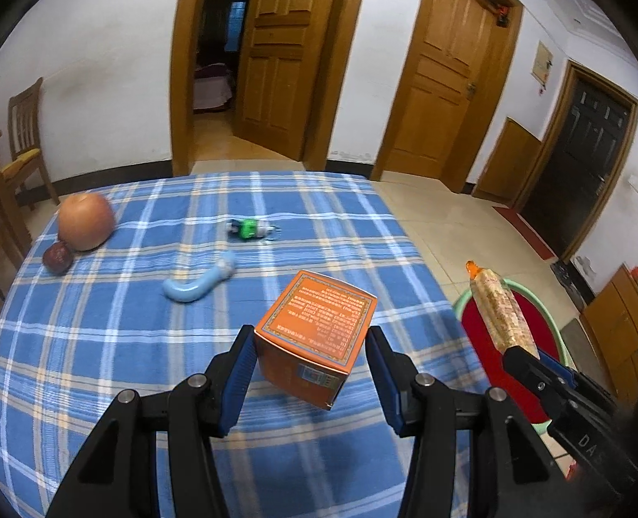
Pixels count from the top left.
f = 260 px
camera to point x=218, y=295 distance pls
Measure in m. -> 0.214
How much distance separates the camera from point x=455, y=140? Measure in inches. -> 74.6
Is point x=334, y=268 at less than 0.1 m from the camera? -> Nope
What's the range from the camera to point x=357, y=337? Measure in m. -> 0.107
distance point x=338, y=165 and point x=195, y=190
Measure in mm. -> 1453
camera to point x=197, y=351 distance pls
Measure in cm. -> 17.3
